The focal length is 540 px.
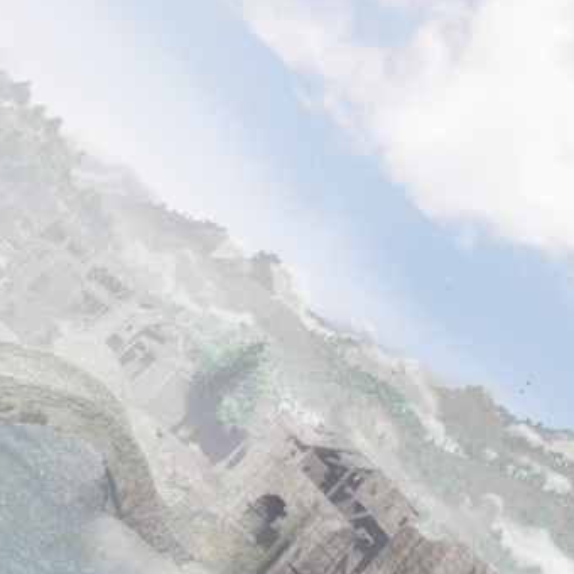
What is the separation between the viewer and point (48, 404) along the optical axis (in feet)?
75.7

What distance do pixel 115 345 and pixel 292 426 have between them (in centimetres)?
3720

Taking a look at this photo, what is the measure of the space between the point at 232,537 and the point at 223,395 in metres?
19.3

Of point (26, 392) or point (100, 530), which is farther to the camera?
point (100, 530)

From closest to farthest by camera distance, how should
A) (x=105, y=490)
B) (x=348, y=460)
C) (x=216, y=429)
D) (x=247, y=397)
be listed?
(x=105, y=490), (x=348, y=460), (x=247, y=397), (x=216, y=429)

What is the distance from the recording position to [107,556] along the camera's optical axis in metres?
24.5

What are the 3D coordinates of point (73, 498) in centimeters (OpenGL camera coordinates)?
(-1093, -1074, -2759)

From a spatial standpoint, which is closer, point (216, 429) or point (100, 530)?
point (100, 530)

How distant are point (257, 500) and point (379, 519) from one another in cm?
1343

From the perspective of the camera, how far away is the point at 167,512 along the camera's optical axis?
32432 mm

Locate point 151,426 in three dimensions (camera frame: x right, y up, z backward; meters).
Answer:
(-11.39, -11.50, -44.95)

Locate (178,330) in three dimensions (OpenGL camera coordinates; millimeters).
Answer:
(-15146, -5850, -73986)

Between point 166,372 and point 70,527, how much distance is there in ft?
115

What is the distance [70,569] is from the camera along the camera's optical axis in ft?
72.9

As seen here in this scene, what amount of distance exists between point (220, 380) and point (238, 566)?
21955 mm

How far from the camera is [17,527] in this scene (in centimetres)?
2162

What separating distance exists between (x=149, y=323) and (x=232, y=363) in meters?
22.6

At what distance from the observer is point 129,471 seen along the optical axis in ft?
85.2

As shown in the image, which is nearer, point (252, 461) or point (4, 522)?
point (4, 522)

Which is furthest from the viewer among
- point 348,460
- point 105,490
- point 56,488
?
point 348,460

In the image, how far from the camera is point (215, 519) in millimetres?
35975

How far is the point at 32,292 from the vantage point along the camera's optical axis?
7653 centimetres

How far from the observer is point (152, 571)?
2590cm
